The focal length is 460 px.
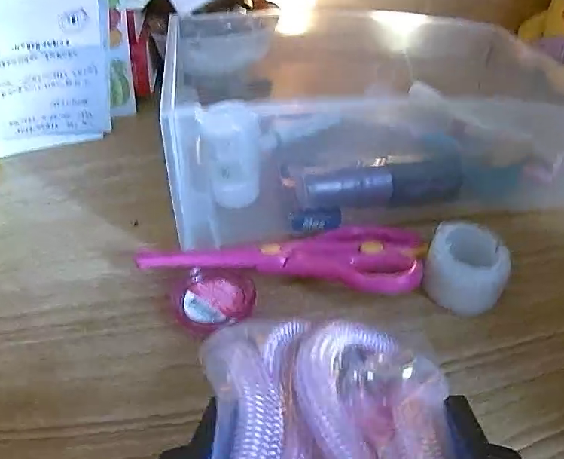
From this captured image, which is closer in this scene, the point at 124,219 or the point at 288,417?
the point at 288,417

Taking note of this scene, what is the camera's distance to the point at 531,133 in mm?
210

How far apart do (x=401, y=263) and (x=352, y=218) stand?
0.158 ft

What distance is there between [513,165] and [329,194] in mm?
102

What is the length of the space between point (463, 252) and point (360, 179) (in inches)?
2.28

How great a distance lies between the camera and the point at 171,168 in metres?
0.182

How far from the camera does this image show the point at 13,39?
0.248 m

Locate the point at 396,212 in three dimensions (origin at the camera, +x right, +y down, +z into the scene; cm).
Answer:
(5.8, -1.0, 23.3)

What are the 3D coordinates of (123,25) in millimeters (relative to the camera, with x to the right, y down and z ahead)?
(-116, -148, 297)

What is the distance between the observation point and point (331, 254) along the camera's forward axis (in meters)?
0.192

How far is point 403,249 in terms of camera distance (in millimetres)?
199

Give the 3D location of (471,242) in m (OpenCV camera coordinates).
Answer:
(0.085, 0.004, 0.197)

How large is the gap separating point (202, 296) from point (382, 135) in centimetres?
10.2

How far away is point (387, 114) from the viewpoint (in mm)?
188

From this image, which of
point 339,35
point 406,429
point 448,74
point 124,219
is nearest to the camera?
point 406,429

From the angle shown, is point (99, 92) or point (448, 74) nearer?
point (99, 92)

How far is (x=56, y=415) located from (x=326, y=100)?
0.162m

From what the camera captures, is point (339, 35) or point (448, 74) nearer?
point (339, 35)

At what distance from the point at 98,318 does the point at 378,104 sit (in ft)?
0.491

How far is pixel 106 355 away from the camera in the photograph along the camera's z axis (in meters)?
0.176

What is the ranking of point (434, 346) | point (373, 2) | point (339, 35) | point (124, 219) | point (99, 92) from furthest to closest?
1. point (373, 2)
2. point (339, 35)
3. point (99, 92)
4. point (124, 219)
5. point (434, 346)

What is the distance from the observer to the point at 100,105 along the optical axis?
0.297 meters

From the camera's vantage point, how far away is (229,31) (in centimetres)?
30.0
